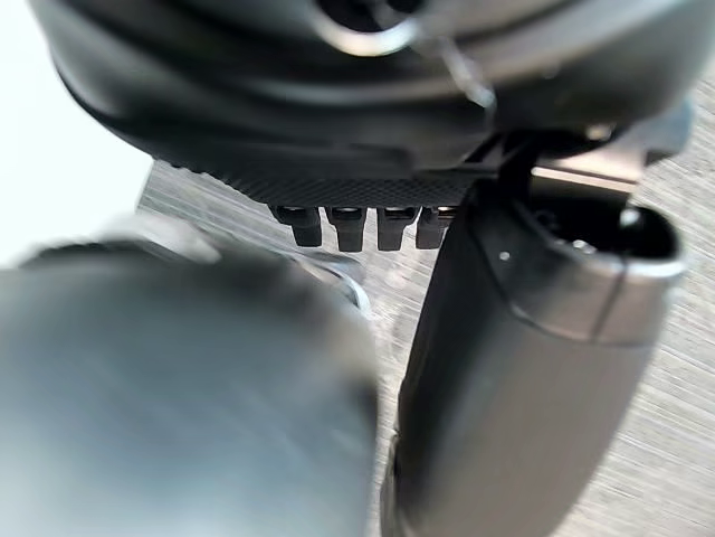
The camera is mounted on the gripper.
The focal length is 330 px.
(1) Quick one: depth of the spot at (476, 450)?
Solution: Approximately 0.061 meters.
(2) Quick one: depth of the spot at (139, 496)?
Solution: Approximately 0.050 meters.
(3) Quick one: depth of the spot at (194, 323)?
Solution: Approximately 0.070 meters.
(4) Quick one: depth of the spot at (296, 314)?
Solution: Approximately 0.090 meters.
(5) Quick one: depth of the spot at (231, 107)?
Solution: Approximately 0.045 meters.
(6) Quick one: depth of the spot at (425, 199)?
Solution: Approximately 0.078 meters.
